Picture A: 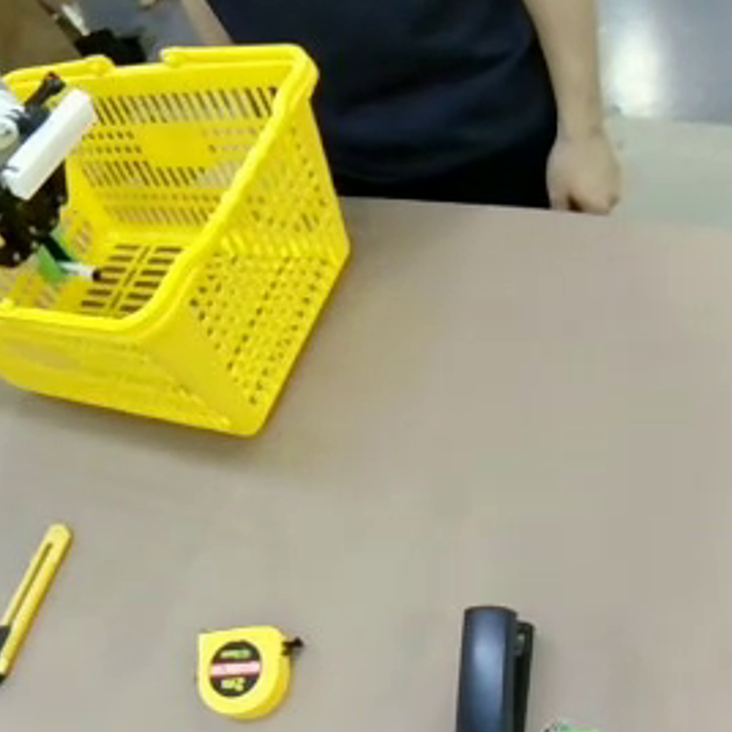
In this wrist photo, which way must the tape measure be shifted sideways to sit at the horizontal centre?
right

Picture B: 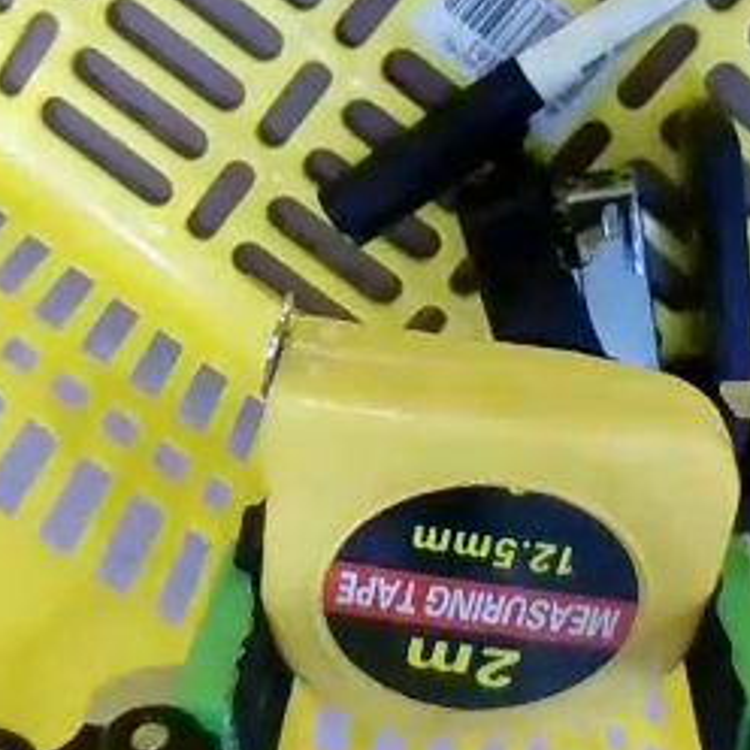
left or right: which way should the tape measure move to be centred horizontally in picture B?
left

